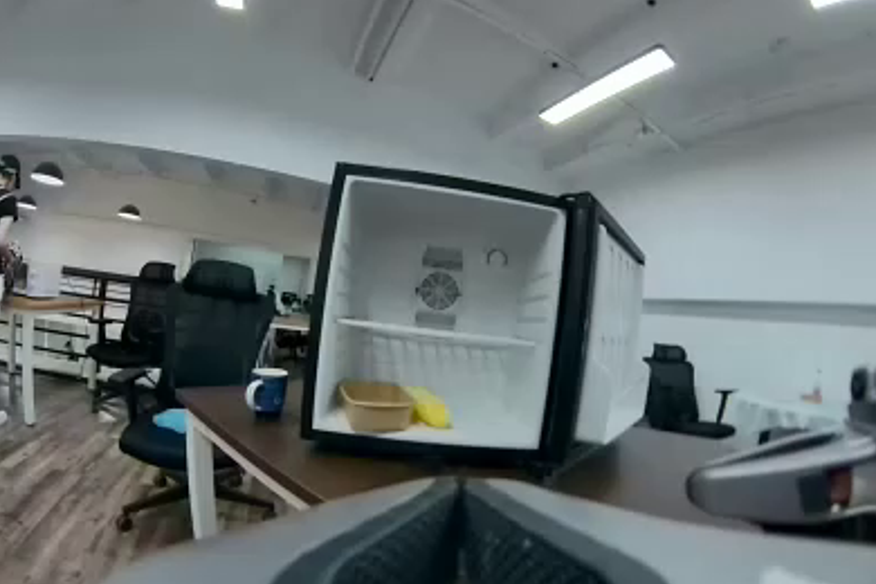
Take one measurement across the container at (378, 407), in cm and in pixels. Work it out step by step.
True size: about 12.1 cm
Edges: (340, 406), (414, 406)
Size in the image = 414 - 340 = 74 px
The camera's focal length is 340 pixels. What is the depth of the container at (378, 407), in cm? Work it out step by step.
Distance from the camera = focal length * true size / size in the image = 340 * 12.1 / 74 = 55.6 cm
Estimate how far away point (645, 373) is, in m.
0.76
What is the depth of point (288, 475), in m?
0.44
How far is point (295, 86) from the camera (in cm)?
285.1
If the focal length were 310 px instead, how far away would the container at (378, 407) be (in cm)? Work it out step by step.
Distance from the camera = focal length * true size / size in the image = 310 * 12.1 / 74 = 50.7 cm
